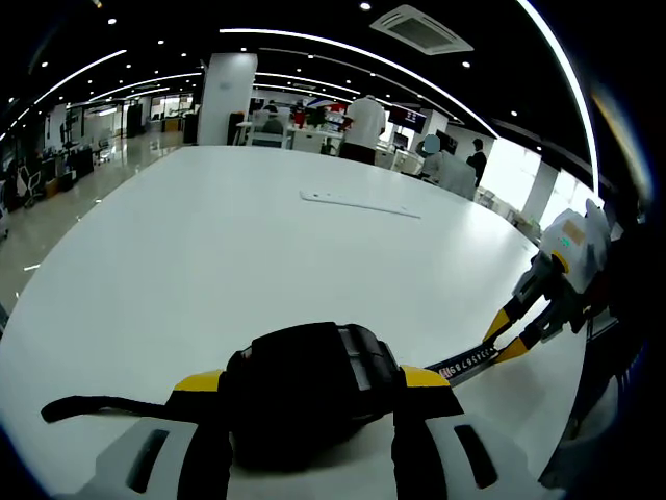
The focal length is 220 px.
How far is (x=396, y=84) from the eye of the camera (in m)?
4.35

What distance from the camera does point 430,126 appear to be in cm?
516.9

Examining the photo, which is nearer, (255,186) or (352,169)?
(255,186)

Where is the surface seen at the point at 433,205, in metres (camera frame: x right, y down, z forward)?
(0.368, -0.195, 0.641)

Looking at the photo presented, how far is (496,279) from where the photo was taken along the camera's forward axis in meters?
0.34

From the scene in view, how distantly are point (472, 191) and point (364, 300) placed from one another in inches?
71.66

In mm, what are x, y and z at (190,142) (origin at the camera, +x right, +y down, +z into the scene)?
(-3095, -2921, 3990)

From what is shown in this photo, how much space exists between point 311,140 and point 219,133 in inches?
109.04

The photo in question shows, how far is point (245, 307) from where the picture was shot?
0.18 m

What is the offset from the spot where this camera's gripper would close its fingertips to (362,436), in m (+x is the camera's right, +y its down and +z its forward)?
(0.025, 0.059, 0.000)

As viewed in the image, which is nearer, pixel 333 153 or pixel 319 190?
pixel 319 190

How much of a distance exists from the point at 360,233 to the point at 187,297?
26.1 cm

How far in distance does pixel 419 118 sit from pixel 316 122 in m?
1.89

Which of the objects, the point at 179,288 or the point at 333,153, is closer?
the point at 179,288

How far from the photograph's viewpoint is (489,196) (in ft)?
13.86

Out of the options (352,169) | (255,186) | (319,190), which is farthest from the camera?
(352,169)

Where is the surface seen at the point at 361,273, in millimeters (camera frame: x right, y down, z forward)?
(48, 10, 261)

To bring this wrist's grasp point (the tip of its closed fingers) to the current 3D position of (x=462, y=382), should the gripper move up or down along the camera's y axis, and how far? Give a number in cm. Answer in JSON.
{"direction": "down", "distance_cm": 5.4}

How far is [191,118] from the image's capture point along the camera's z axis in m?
3.67

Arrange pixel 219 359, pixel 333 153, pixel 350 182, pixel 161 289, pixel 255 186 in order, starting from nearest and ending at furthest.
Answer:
pixel 219 359
pixel 161 289
pixel 255 186
pixel 350 182
pixel 333 153

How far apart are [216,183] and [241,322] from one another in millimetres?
347

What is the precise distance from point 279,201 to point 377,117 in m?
2.73

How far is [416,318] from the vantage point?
218mm

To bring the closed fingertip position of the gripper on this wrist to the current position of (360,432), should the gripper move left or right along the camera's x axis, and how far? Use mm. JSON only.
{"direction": "right", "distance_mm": 23}

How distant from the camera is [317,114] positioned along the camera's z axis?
2.86 meters

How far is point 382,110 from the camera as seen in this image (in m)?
2.28

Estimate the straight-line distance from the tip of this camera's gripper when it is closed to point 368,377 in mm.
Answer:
44
